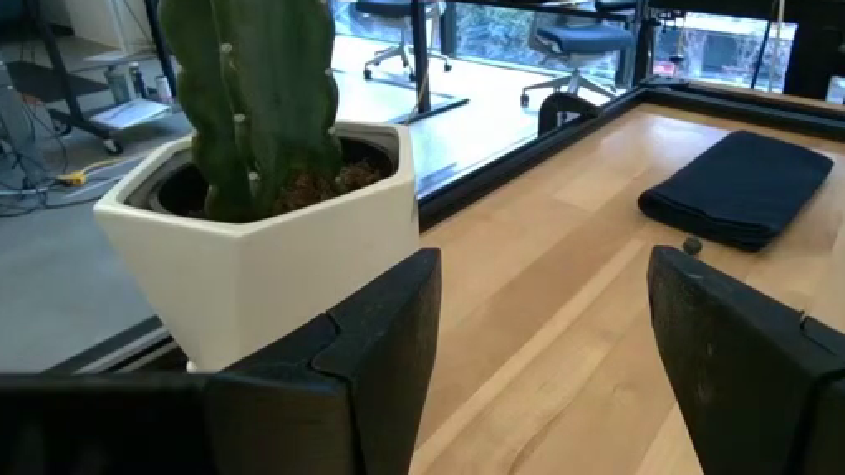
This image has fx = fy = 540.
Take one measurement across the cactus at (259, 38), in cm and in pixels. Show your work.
True size: about 6.3 cm
Edge pixels: (177, 53), (333, 25)
Apparent size = sqrt((333 - 177)^2 + (53 - 25)^2) = 158 px
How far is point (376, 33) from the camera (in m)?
4.006
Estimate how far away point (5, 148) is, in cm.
253.0
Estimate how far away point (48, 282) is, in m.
1.743
